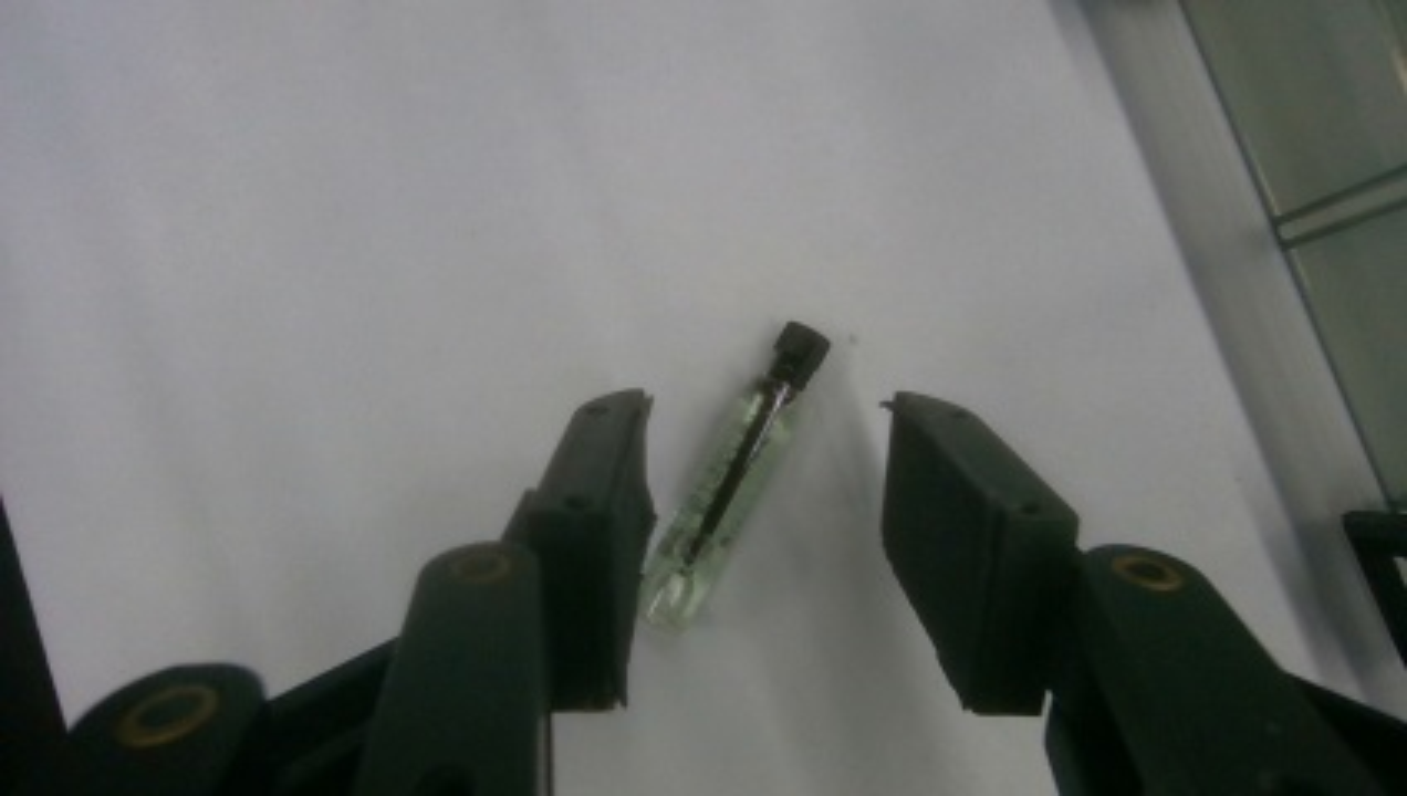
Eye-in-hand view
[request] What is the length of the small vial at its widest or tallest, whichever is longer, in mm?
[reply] ~53 millimeters.
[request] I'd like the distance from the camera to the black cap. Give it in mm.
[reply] ~116 millimeters.
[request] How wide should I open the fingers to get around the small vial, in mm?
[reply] ~10 millimeters.
